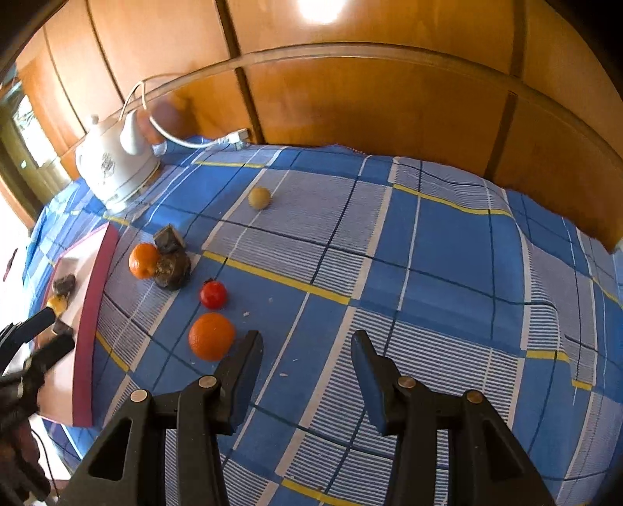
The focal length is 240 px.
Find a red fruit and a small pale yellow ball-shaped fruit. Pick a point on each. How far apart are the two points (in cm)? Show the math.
Red fruit: at (213, 296), depth ≈ 19.8 cm
Small pale yellow ball-shaped fruit: at (258, 195), depth ≈ 26.0 cm
Difference across the image ≈ 11.1 cm
Depth difference = 26.0 - 19.8 = 6.2 cm
Total distance = √(difference across the image² + depth difference²) = √(11.1² + 6.2²) = 12.7 cm
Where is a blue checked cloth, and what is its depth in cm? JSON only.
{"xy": [472, 285], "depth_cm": 18.5}
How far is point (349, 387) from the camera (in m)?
0.161
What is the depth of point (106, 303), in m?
0.228
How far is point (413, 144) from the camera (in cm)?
28.3
